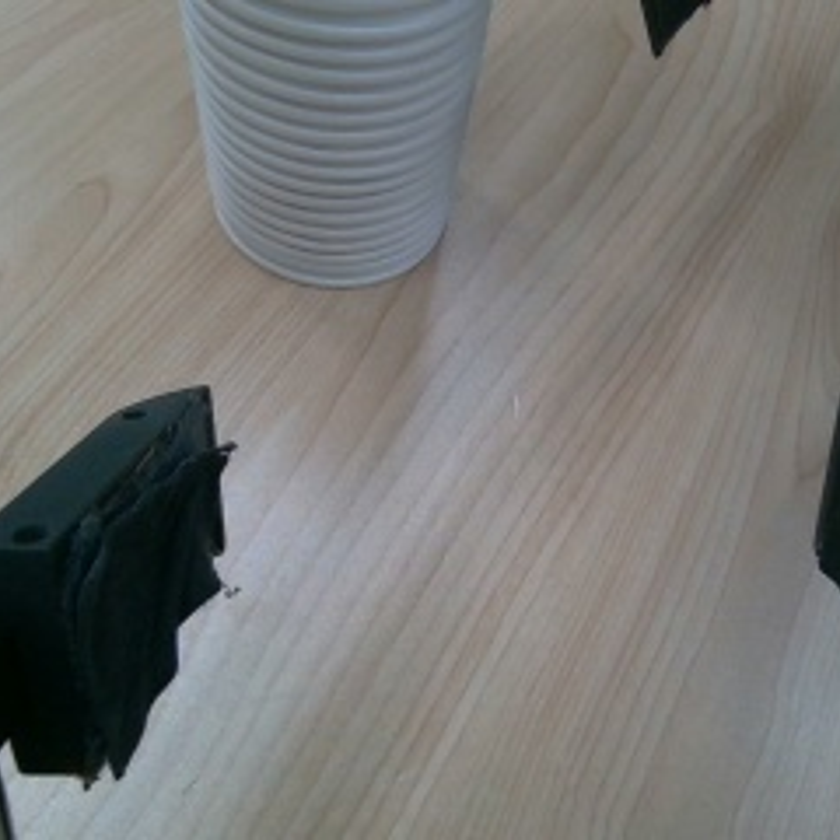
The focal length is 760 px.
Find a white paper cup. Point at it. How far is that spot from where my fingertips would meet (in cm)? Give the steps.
Where the fingertips would meet: pixel (511, 433), depth ≈ 11.2 cm
White paper cup: pixel (334, 78), depth ≈ 16.3 cm
Forward = object depth − fingertip depth = 16.3 − 11.2 = 5.1 cm
Right of the fingertips ≈ -3.3 cm
Down from the fingertips ≈ -7.5 cm
Distance = √(forward² + right² + down²) = √(5.1² + (-3.3)² + (-7.5)²) = 9.7 cm
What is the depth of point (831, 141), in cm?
28.3
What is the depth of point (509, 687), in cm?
17.6
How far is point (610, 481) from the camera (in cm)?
20.5
